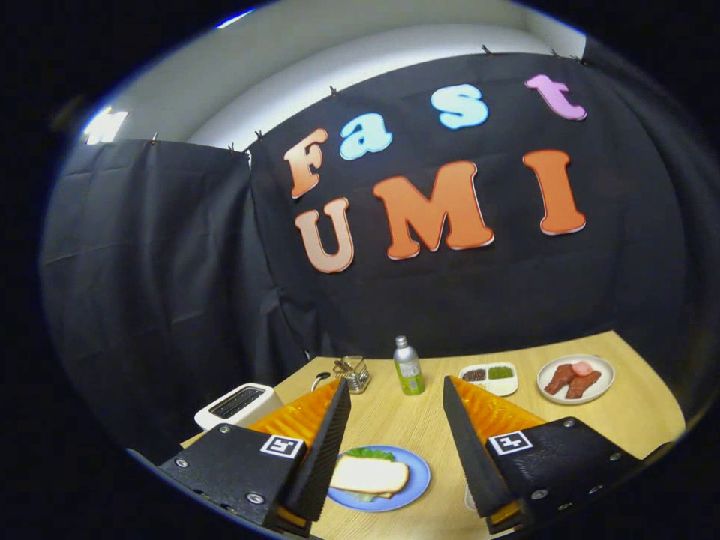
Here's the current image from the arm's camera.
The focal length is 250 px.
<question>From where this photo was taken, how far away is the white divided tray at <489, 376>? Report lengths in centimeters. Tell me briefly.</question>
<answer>From the lens, the white divided tray at <489, 376> is about 50.3 cm away.</answer>
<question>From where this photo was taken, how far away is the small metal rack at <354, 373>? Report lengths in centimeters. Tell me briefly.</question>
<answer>From the lens, the small metal rack at <354, 373> is about 64.5 cm away.</answer>
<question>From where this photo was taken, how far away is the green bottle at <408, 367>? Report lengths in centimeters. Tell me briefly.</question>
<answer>From the lens, the green bottle at <408, 367> is about 55.3 cm away.</answer>
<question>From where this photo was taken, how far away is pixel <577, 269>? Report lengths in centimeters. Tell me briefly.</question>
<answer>From the lens, pixel <577, 269> is about 53.4 cm away.</answer>
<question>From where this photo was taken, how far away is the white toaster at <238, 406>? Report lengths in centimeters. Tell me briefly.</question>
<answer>From the lens, the white toaster at <238, 406> is about 40.0 cm away.</answer>
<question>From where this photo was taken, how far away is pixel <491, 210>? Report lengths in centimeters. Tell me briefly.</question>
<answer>From the lens, pixel <491, 210> is about 66.4 cm away.</answer>
